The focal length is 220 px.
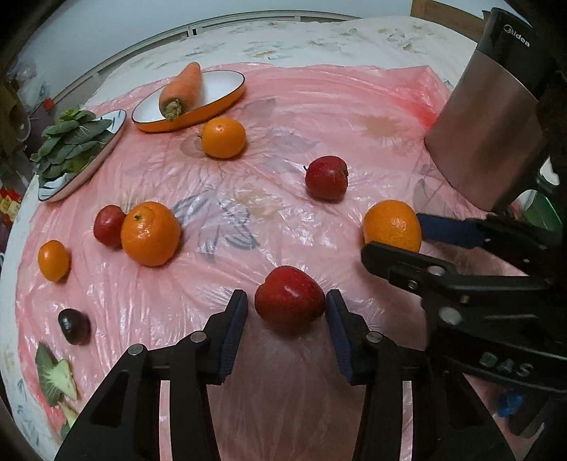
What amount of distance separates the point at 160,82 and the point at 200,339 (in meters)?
0.440

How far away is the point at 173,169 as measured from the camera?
172 mm

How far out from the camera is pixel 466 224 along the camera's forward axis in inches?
4.16

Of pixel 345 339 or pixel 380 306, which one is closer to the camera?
pixel 345 339

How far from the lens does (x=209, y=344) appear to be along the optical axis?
0.071 meters

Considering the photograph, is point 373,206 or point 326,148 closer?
point 373,206

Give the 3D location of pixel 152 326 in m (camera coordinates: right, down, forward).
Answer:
(-0.081, 0.054, 0.109)

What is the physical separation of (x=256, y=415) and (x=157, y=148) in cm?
24.8

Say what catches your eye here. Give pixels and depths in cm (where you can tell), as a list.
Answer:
- steel kettle (493,117)
- red apple (290,300): 9.7 cm
- orange dish (213,106): 20.8 cm
- pink plastic sheet (284,124): 20.1 cm

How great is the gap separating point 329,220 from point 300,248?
0.029 meters

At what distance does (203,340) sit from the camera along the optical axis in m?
0.071

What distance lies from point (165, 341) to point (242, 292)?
60 millimetres

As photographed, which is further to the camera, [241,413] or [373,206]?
[373,206]

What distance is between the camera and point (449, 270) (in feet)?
0.223

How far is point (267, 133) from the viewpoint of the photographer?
19.5 centimetres

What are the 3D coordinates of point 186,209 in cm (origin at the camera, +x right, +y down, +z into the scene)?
(-7.4, -2.3, 15.2)

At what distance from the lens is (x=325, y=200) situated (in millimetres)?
154

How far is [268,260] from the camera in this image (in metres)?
0.131
